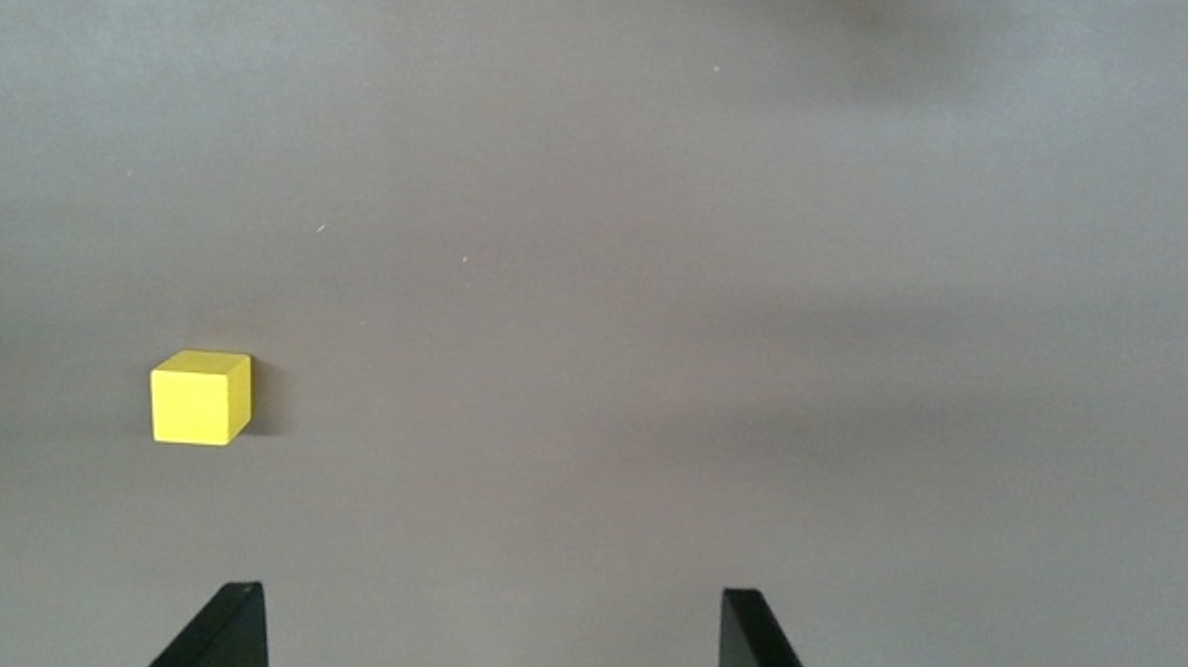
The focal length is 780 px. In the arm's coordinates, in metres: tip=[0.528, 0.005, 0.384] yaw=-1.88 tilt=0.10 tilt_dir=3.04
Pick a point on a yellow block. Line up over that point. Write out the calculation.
Yellow block: pixel (201, 391)
Where the gripper would land: (518, 293)
Offset right in the image ≈ -0.208 m
Offset up in the image ≈ -0.054 m
Image right, in the arm's axes = (cos(yaw), sin(yaw)) = (cos(-1.88), sin(-1.88)) = (-0.304, -0.953)
Image up, in the arm's axes = (-sin(yaw), cos(yaw)) = (0.953, -0.304)
Move = offset right * image right + offset up * image up = -0.208 * (-0.304, -0.953) + (-0.054) * (0.953, -0.304) = (0.012, 0.215) m
New position = tip + move = (0.528, 0.005) + (0.012, 0.215) = (0.540, 0.220) m
Length of the move = sqrt(0.012^2 + 0.215^2) = 0.215 m
Lined up to begin with (within 0.02 m)? 0.215 >= 0.02, so no
